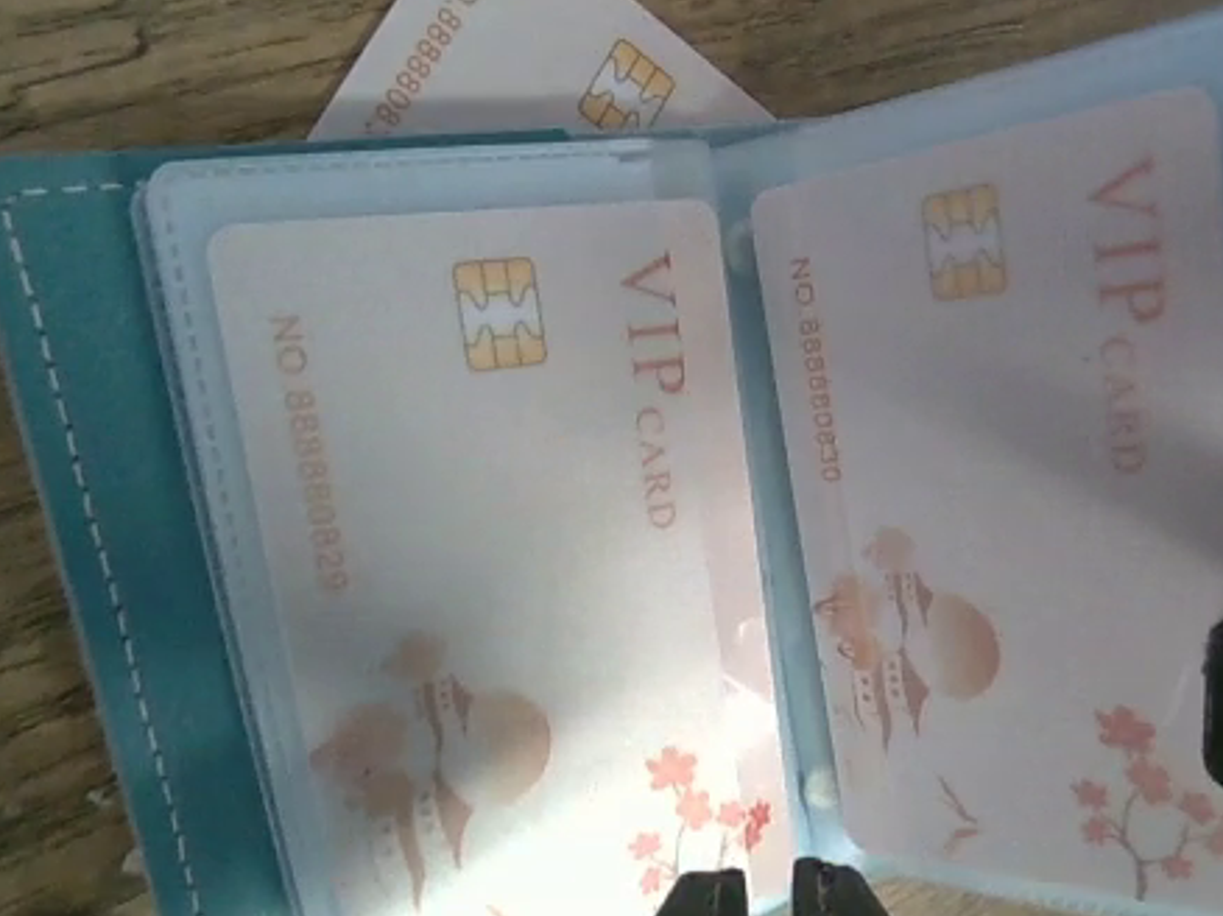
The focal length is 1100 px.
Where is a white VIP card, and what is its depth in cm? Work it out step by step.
Pixel: (1006, 314)
Edges: (983, 139), (1051, 881)
Size in pixels = √((1051 - 983)² + (881 - 139)²) = 745 px
True size ≈ 8.3 cm
Distance from the camera = focal length × true size / size in pixels = 1100 × 8.3 / 745 = 12.3 cm
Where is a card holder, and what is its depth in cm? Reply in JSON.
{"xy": [316, 378], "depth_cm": 10.6}
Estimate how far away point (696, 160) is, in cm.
12.4
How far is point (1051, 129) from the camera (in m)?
0.107
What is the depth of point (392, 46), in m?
0.121
